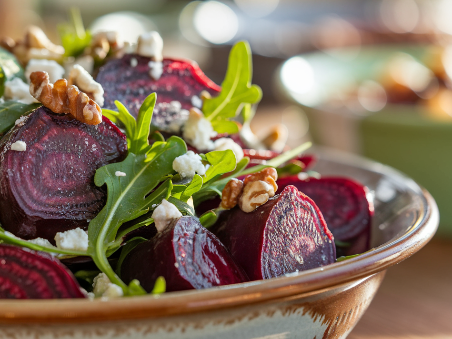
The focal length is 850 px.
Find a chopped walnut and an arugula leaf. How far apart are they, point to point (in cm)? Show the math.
Chopped walnut: pixel (64, 98), depth ≈ 29.9 cm
Arugula leaf: pixel (233, 90), depth ≈ 37.4 cm
Offset across the image ≈ 6.8 cm
Depth offset = 37.4 - 29.9 = 7.5 cm
Straight-line distance = sqrt(offset across the image^2 + depth offset^2) = sqrt(6.8^2 + 7.5^2) = 10.1 cm
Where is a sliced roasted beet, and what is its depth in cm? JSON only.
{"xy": [3, 274], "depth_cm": 26.6}
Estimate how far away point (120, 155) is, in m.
0.313
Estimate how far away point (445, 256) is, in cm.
49.7
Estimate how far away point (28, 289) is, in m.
0.265
